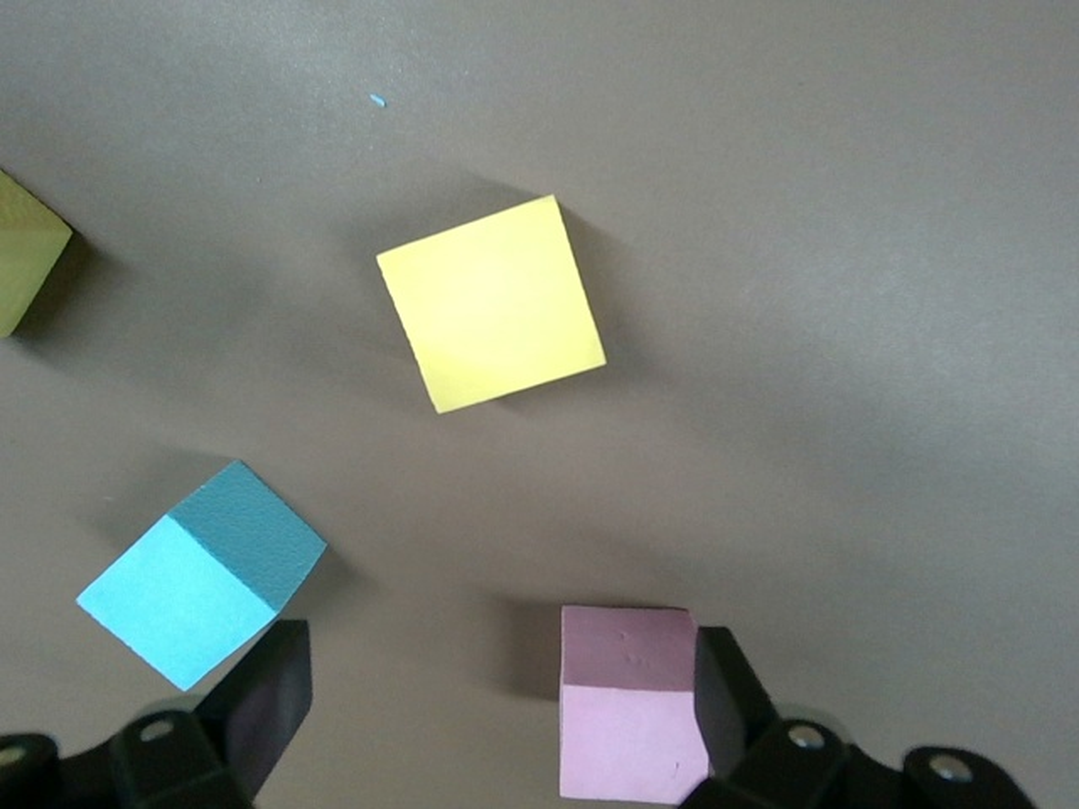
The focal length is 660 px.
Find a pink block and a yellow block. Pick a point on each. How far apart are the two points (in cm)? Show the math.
Pink block: at (633, 700), depth ≈ 26.9 cm
Yellow block: at (489, 304), depth ≈ 22.4 cm
Offset across the image ≈ 16.6 cm
Depth offset = 26.9 − 22.4 = 4.5 cm
Total distance = √(offset across the image² + depth offset²) = √(16.6² + 4.5²) = 17.2 cm
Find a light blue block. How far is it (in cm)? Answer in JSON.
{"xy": [194, 575], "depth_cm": 26.0}
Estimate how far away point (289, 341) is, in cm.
29.2
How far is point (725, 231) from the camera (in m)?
0.271
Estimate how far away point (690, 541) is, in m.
0.311
